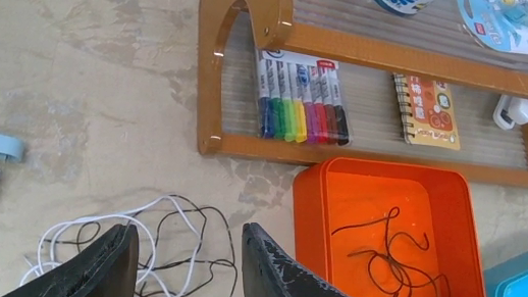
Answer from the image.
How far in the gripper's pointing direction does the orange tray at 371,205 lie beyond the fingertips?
0.210 m

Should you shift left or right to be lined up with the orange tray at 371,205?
right

